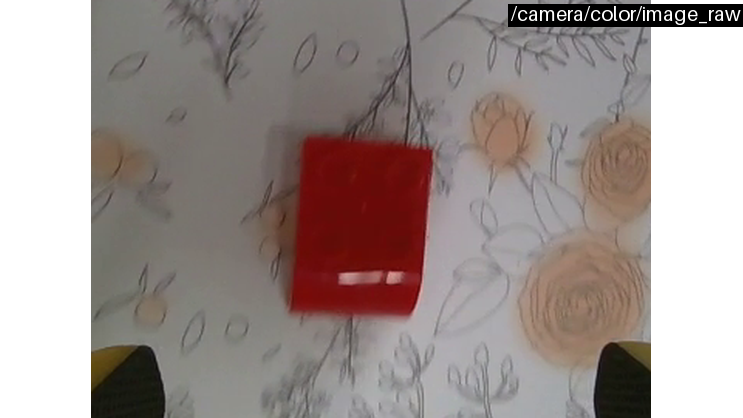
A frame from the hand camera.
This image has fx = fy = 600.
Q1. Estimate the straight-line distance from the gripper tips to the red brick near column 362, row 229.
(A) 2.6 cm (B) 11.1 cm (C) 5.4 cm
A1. C

